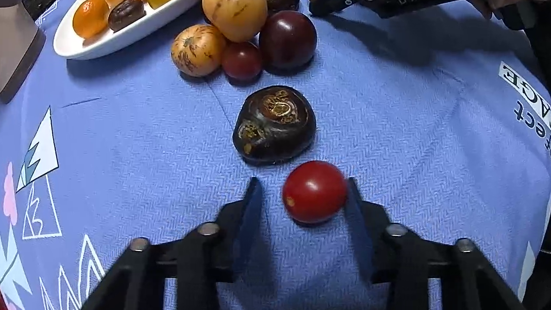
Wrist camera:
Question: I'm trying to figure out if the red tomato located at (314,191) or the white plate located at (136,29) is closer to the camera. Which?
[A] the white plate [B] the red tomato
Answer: [B] the red tomato

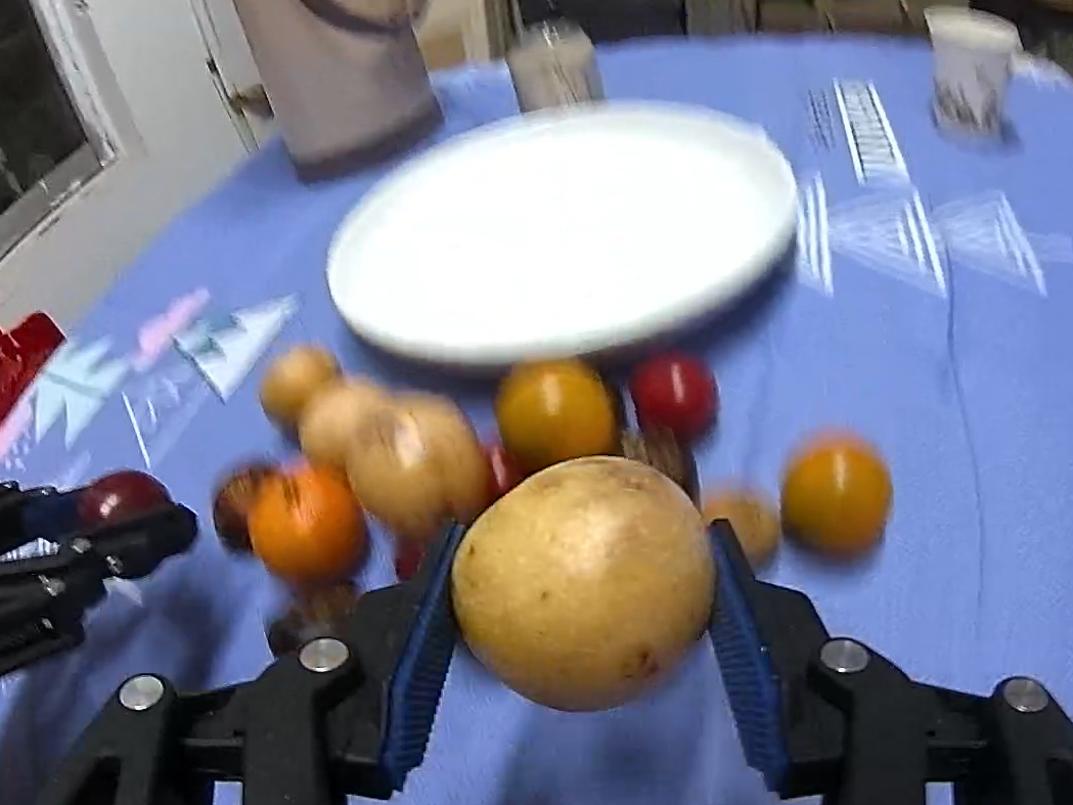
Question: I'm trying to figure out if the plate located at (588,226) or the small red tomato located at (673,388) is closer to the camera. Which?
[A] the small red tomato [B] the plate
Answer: [A] the small red tomato

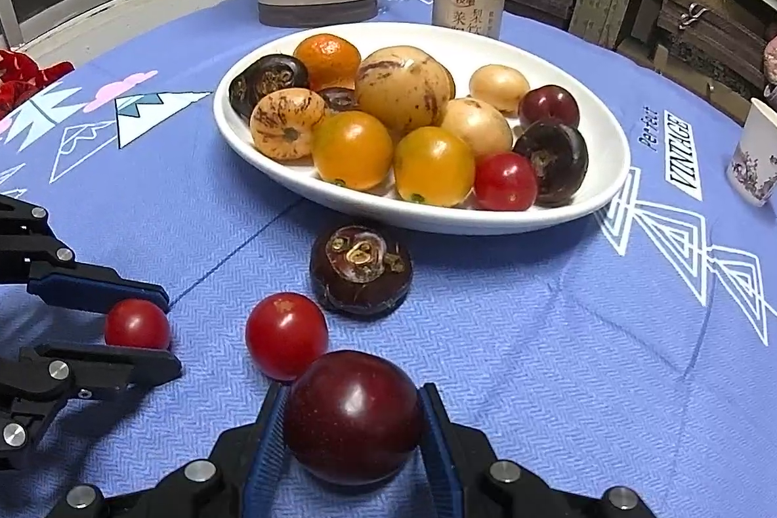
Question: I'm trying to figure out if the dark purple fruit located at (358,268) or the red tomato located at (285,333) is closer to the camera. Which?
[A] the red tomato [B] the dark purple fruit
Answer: [A] the red tomato

